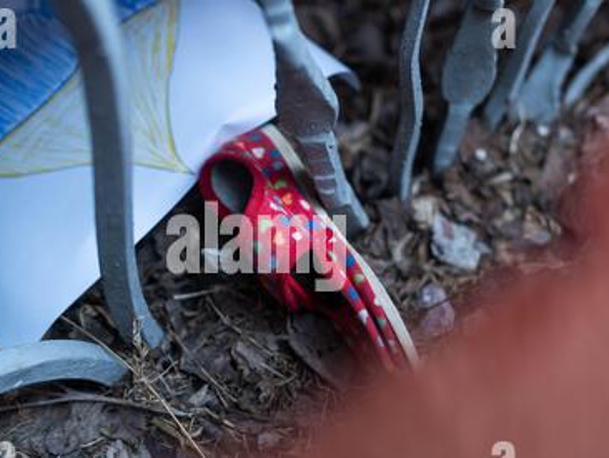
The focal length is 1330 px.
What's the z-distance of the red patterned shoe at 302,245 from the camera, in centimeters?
about 70.8 centimeters
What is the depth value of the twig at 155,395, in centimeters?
about 71.8 centimeters
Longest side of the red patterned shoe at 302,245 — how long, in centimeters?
about 15.3 centimeters
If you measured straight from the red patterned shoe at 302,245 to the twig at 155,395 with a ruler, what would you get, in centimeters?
about 11.4 centimeters
